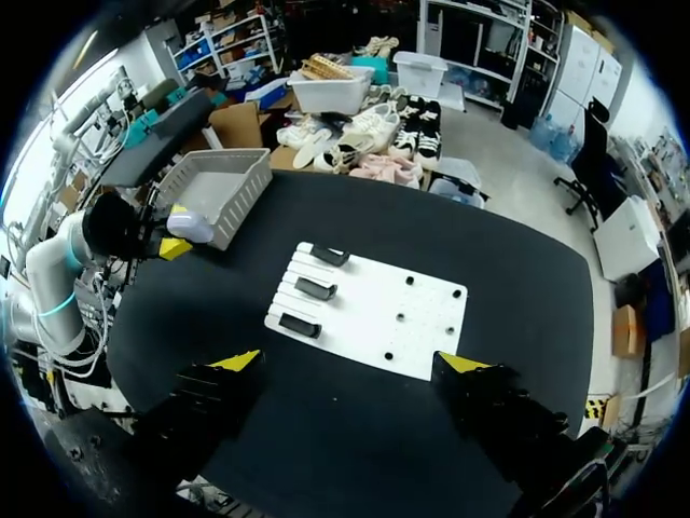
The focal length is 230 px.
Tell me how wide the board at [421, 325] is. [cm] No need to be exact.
about 16 cm
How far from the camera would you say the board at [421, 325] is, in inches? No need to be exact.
about 13 in
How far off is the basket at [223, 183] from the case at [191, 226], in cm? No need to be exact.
about 42 cm
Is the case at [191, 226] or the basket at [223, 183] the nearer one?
the case
